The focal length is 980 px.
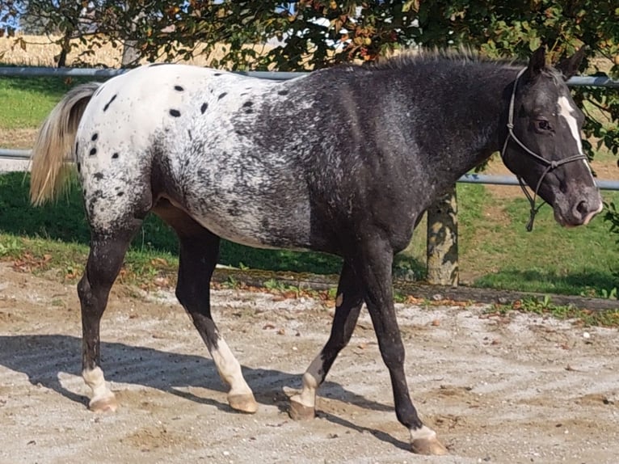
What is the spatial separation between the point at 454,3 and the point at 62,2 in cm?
422

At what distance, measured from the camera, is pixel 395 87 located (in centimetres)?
494

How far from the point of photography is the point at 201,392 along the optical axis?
5.79 metres

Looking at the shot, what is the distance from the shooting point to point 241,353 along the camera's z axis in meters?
6.62

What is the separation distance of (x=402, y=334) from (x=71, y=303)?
267 cm

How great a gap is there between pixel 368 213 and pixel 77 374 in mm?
2428

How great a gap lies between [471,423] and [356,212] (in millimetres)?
1333

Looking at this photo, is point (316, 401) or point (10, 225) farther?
point (10, 225)

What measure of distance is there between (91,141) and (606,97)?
4.64 meters

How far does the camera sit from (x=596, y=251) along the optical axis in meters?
12.2

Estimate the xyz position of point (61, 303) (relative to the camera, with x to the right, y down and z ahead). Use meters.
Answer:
(-1.97, 0.57, 7.75)

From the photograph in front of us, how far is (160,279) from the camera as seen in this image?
27.6 ft

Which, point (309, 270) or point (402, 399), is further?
point (309, 270)

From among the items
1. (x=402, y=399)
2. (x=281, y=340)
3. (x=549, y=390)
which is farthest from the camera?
(x=281, y=340)

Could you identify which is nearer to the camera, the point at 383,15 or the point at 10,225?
the point at 383,15

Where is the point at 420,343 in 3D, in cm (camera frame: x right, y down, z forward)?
(78, 79, 685)

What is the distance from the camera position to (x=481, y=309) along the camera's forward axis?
7.63 m

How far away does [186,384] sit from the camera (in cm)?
595

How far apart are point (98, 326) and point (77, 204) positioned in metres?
6.97

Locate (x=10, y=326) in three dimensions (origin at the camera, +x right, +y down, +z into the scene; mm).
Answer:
(-2202, 700, 7195)

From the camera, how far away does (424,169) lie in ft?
15.7

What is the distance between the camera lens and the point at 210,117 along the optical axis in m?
5.21

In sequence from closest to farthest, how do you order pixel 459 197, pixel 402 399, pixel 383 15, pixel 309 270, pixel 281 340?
pixel 402 399, pixel 281 340, pixel 383 15, pixel 309 270, pixel 459 197
